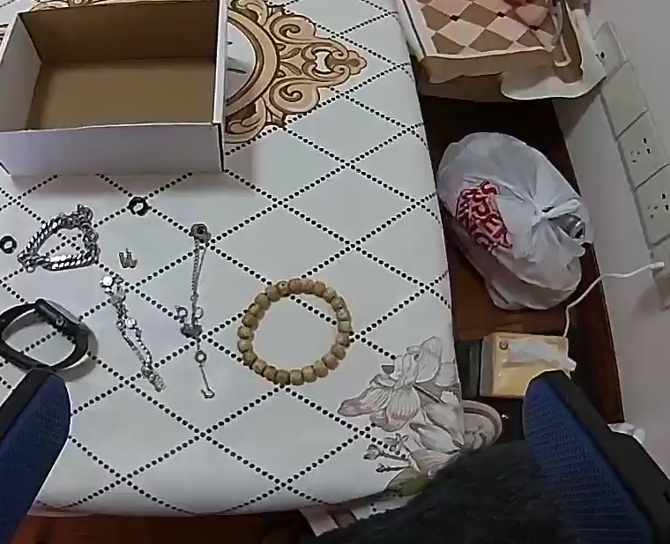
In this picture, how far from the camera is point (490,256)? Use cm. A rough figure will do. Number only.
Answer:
79
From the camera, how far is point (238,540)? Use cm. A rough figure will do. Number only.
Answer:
72
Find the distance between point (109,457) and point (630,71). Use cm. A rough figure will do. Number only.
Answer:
82
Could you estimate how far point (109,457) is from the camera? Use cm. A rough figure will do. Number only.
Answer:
33
